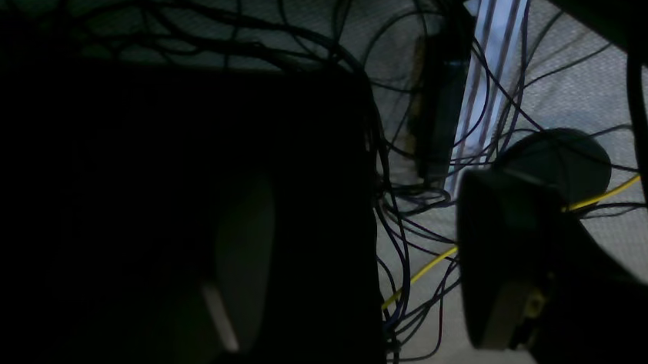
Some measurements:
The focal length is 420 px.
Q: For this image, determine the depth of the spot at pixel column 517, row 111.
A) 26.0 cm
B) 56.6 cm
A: B
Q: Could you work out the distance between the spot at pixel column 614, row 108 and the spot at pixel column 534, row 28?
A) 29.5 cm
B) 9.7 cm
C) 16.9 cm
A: C
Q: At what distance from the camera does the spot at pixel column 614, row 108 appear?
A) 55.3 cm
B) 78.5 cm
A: A
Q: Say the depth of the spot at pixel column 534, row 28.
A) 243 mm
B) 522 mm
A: B
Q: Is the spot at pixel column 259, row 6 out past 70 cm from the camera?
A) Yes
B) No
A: B
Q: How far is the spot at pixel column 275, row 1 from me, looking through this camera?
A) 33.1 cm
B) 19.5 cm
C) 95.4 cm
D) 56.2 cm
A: D
